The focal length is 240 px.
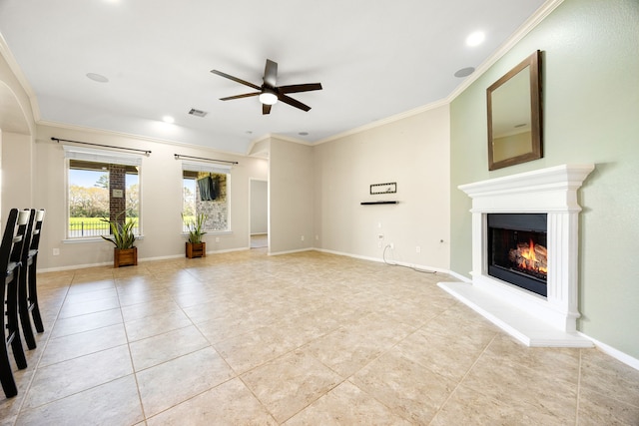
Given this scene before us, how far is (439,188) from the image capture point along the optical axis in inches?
164

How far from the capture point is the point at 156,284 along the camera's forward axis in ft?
11.7

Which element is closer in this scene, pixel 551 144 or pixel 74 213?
pixel 551 144

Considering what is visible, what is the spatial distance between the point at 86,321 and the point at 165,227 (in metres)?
3.36

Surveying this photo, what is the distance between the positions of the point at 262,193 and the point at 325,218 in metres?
5.17

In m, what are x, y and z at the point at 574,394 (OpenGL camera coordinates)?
(1.52, -1.08, -1.42)

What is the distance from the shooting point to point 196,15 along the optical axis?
91.4 inches

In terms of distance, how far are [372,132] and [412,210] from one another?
196 centimetres

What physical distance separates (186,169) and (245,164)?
4.92 feet

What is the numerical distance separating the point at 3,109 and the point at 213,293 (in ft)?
12.7

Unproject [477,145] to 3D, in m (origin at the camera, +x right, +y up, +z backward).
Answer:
(2.18, 0.94, -3.30)

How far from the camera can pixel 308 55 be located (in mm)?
2898

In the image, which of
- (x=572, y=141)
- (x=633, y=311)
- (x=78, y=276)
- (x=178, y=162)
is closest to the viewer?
(x=633, y=311)

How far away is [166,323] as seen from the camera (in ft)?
7.63

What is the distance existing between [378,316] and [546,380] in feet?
4.13

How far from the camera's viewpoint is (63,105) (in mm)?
4098

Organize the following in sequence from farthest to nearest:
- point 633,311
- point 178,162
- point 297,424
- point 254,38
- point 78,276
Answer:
1. point 178,162
2. point 78,276
3. point 254,38
4. point 633,311
5. point 297,424

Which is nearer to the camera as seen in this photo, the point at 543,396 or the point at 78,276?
the point at 543,396

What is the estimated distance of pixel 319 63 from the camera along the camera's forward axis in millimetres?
3064

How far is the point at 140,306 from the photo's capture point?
8.98 feet

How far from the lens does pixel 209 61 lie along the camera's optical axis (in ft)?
9.87

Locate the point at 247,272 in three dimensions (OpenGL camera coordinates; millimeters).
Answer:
(-1283, -1062, -4246)

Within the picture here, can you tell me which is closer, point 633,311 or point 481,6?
point 633,311
